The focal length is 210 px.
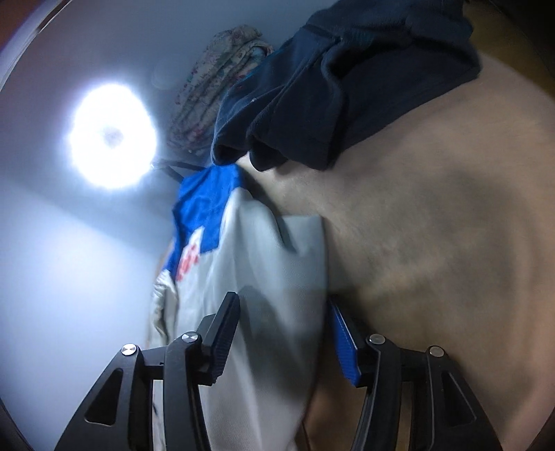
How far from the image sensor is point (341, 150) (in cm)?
16.9

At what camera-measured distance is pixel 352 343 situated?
73 mm

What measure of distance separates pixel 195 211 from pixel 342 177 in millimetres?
348

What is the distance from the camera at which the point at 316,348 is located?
0.114m

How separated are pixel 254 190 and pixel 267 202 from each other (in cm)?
4.0

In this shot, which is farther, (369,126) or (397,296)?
(369,126)

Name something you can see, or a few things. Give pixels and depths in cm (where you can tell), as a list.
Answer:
- dark navy garment (340,87)
- blue shoulder panel (205,215)
- bright round lamp (111,135): 41.7 cm
- tan bed cover (434,243): 9.7 cm

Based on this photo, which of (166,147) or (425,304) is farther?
(166,147)

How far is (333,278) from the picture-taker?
0.463ft

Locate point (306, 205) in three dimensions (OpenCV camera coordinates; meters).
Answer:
(0.026, -0.028, 0.183)

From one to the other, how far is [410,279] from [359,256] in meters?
0.039

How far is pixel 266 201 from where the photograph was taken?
233 millimetres

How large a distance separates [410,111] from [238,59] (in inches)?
35.01

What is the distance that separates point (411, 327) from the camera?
91mm

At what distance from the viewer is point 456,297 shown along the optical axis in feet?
0.257

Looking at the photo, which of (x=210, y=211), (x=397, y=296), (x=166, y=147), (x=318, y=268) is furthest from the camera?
(x=166, y=147)

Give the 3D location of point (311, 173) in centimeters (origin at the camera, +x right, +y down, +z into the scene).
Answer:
(3.2, -6.0, 19.2)

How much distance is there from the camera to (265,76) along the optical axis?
0.594 feet
